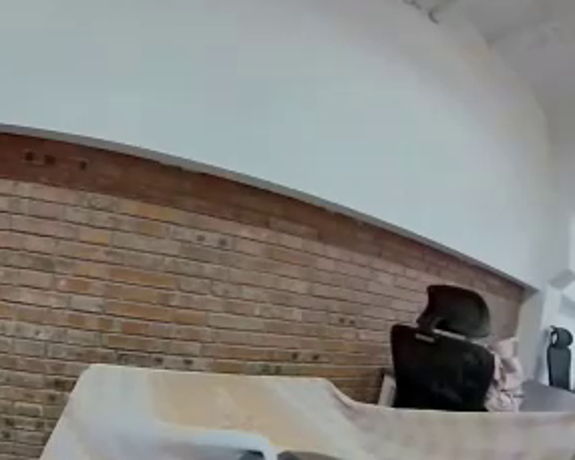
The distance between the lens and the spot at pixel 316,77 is 48.3 inches.
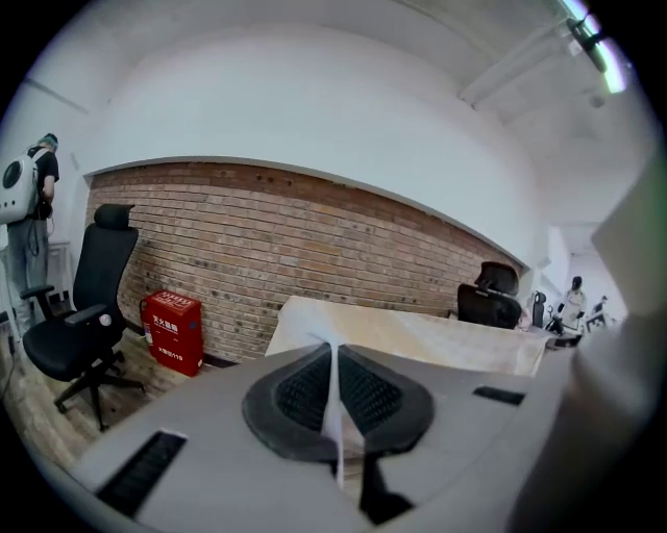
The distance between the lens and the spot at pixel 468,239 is 44.9 inches.
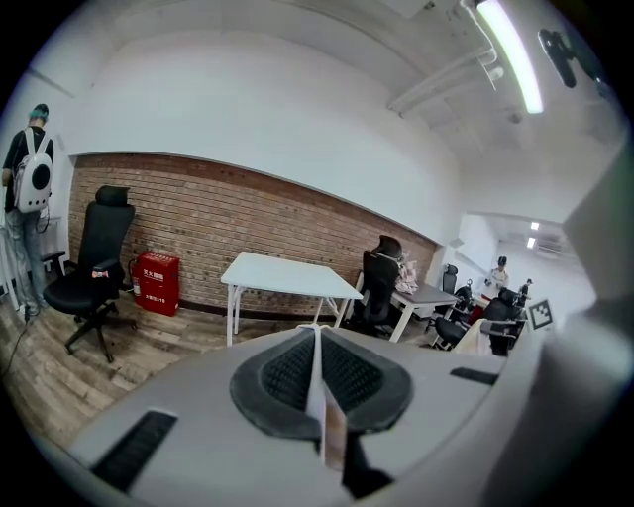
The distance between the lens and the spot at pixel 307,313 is 67.7 inches.
